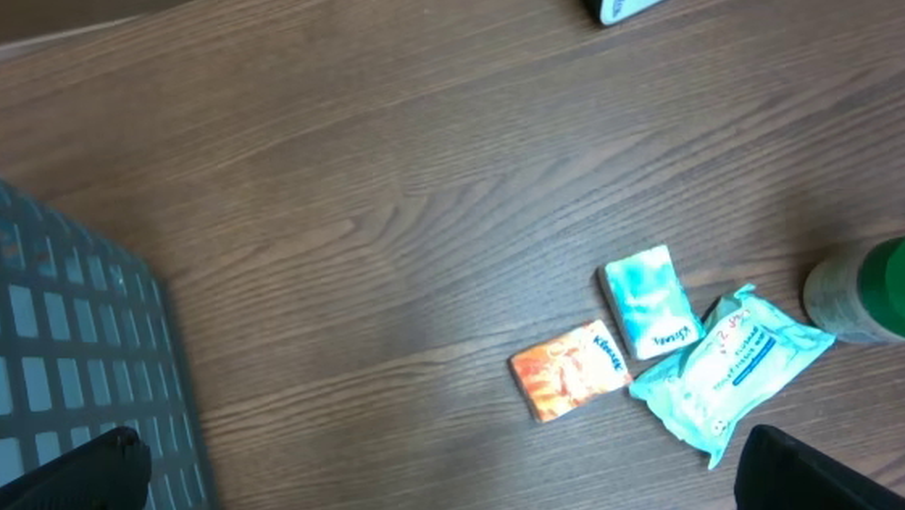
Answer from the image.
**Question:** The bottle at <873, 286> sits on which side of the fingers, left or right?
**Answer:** Right

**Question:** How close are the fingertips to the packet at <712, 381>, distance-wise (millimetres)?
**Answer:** 342 mm

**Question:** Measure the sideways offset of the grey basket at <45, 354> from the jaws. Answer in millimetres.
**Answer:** Left by 186 mm

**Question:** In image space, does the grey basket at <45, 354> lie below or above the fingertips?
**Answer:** Above

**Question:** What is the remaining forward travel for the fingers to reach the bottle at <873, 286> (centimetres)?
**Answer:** 22.0 cm

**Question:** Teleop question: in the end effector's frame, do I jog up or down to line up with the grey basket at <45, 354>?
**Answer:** Down

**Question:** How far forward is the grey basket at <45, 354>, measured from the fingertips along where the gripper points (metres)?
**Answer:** 0.139 m

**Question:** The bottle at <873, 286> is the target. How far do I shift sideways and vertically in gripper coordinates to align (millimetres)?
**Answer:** Right by 283 mm, then down by 80 mm

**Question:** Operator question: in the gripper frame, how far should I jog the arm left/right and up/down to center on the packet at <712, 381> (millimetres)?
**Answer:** Right by 202 mm, then down by 159 mm

